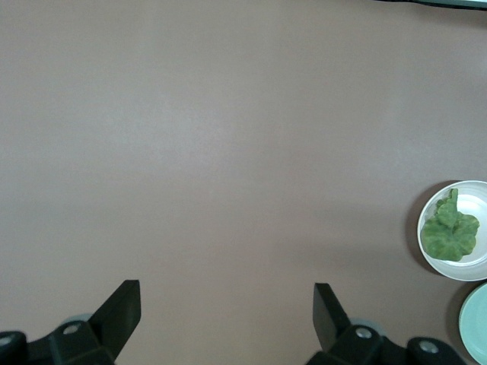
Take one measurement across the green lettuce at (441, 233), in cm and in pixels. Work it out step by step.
Physical size ≈ 11.0 cm
Opposite edges: (423, 246), (469, 215)
Apparent size = √((469 - 423)² + (246 - 215)²) = 55 px
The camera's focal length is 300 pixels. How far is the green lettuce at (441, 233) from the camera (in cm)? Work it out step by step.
Depth = focal length × physical size / apparent size = 300 × 11.0 / 55 = 60.0 cm
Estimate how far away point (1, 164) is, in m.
0.640
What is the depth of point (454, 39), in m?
0.572
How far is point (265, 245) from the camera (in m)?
0.618
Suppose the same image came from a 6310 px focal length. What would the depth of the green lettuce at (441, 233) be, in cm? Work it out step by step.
Depth = focal length × physical size / apparent size = 6310 × 11.0 / 55 = 1262.0 cm
